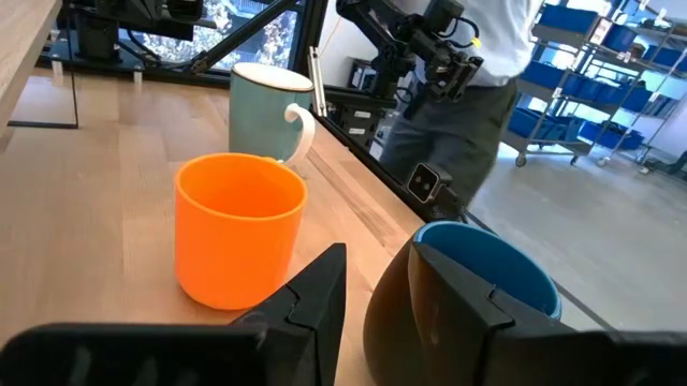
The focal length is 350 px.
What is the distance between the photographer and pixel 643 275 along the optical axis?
2305 mm

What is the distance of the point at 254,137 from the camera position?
0.39 m

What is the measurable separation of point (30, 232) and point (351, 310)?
256 mm

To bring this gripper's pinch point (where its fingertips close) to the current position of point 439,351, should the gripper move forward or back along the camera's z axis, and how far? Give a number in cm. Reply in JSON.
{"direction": "back", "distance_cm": 3.1}

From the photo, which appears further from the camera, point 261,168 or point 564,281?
point 564,281

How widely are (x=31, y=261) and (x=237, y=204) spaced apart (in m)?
0.14

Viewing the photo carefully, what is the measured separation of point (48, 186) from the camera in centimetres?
31.3

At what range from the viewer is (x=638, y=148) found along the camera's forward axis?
4.16 metres

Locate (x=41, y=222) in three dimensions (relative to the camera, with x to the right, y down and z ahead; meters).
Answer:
(-0.243, 0.021, 0.274)

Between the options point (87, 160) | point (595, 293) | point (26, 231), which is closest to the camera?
point (26, 231)

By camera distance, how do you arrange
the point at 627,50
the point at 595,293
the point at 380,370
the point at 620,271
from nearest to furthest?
the point at 380,370 < the point at 595,293 < the point at 620,271 < the point at 627,50

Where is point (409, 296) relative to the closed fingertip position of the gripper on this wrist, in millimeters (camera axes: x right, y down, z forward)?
(24, 35, 78)

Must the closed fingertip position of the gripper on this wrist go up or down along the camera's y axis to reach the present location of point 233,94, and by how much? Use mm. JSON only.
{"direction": "up", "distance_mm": 132}

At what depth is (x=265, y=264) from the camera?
0.23 m

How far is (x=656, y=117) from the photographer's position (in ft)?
13.05

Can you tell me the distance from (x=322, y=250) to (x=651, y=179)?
19.708ft

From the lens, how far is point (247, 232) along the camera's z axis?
21.0cm

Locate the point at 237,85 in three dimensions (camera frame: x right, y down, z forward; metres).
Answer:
(-0.117, -0.120, 0.373)

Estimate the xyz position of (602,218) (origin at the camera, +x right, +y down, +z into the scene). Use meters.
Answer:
(2.248, 0.190, 3.020)

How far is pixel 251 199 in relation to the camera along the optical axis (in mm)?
279

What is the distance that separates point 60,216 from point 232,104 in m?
0.19

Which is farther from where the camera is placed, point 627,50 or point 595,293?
point 627,50

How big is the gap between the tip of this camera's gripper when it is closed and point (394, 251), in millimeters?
272

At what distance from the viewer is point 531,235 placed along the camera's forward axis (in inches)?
93.94

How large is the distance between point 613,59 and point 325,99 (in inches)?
161.41

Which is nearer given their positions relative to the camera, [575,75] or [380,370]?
[380,370]

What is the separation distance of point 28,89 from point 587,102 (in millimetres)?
4499
